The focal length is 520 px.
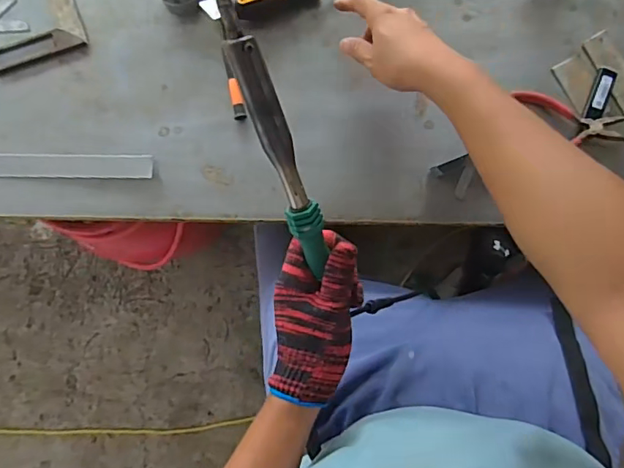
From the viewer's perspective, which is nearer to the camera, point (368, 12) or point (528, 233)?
point (528, 233)

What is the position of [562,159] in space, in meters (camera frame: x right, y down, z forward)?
(0.188, -0.056, 0.366)

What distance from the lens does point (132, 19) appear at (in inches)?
24.32

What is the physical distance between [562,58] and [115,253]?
0.749 meters

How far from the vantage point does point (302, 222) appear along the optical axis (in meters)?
0.424

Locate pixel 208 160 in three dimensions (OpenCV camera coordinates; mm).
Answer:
(-118, -89, 613)

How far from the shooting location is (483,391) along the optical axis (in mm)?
530

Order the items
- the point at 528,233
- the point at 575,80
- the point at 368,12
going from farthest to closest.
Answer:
the point at 575,80 > the point at 368,12 > the point at 528,233

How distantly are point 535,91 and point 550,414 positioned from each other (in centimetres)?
35.6

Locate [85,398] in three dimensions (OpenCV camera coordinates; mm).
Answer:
(-554, 401, 1388)

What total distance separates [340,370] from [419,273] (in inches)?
40.69

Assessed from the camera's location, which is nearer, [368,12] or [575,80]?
[368,12]

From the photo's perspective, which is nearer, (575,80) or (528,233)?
(528,233)

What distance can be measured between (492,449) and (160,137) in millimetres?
474

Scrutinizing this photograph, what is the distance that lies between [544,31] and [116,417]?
1.308 meters

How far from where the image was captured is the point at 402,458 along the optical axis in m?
0.396

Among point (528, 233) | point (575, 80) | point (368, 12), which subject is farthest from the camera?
point (575, 80)

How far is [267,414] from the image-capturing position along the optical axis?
1.466 feet

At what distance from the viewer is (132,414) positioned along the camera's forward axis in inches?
54.74

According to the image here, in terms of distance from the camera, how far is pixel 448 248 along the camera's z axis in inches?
54.36

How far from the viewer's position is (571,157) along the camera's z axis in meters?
0.364

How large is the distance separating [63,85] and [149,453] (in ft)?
3.457

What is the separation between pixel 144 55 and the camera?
0.619 metres
